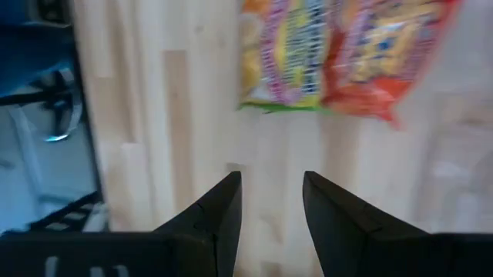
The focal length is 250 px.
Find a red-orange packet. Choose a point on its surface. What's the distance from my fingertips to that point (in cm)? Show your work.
Where the fingertips would meet: pixel (273, 182), depth: about 10.9 cm
Red-orange packet: pixel (382, 47), depth: about 23.0 cm
Ahead = object depth - fingertip depth = 23.0 - 10.9 = 12.1 cm
Right of the fingertips: about 11.4 cm
Down from the fingertips: about -10.5 cm
Distance = sqrt(ahead^2 + right^2 + down^2) = sqrt(12.1^2 + 11.4^2 + (-10.5)^2) = 19.7 cm
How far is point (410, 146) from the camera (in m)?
0.28
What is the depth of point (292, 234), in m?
0.35
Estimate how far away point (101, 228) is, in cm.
45.3
